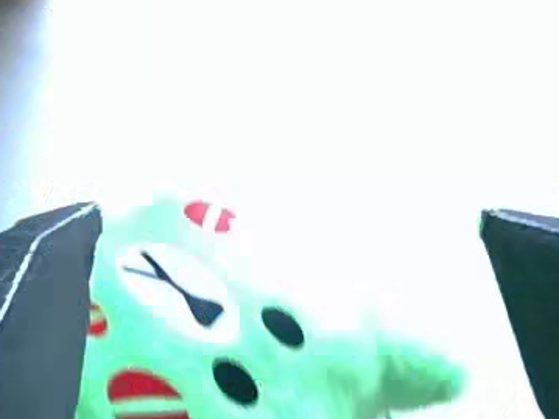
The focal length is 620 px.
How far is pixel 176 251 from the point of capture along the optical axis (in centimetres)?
14.0

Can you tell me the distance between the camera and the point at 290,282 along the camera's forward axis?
0.141 m

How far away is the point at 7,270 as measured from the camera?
0.234 ft

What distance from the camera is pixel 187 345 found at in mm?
127

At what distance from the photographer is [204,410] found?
121mm

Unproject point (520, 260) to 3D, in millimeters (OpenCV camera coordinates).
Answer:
(36, 8, 95)

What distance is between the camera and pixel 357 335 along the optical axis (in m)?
0.140

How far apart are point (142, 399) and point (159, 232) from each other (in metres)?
0.038

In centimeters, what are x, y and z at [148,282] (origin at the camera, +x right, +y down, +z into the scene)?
(-2.8, 1.6, 13.3)

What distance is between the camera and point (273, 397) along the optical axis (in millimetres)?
127

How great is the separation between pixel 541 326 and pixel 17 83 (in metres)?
0.181

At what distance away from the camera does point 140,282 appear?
133 mm

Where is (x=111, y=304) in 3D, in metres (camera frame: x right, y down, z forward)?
(-0.035, 0.020, 0.129)

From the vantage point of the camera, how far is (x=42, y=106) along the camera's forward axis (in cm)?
20.1
